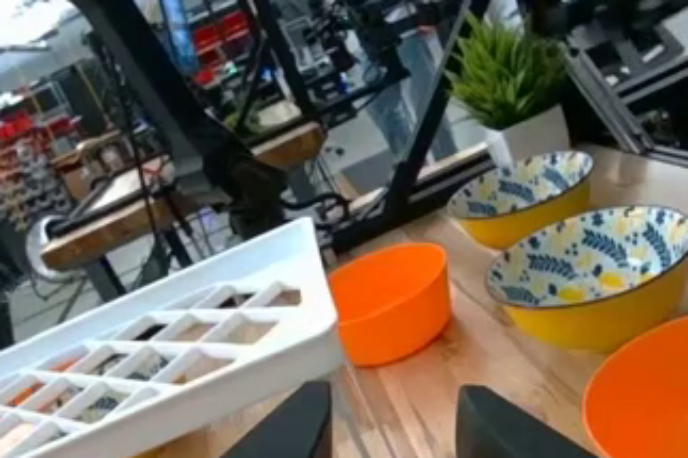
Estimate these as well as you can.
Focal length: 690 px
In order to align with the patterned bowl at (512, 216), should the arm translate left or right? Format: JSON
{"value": "right"}
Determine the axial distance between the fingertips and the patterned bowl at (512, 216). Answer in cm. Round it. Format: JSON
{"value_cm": 43}
